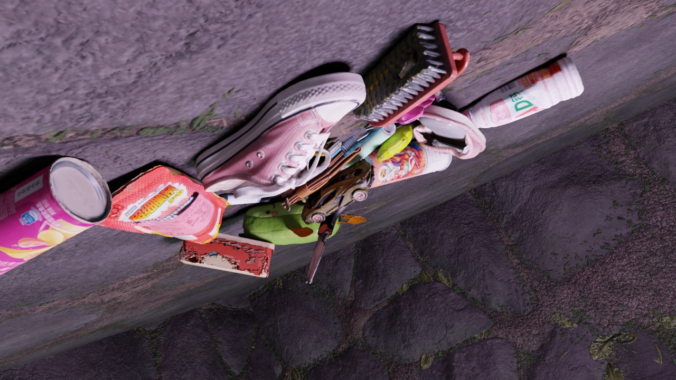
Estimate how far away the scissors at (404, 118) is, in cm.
69.2
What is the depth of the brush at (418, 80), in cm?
53.5
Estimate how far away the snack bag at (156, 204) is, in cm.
63.9
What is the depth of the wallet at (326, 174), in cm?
78.8
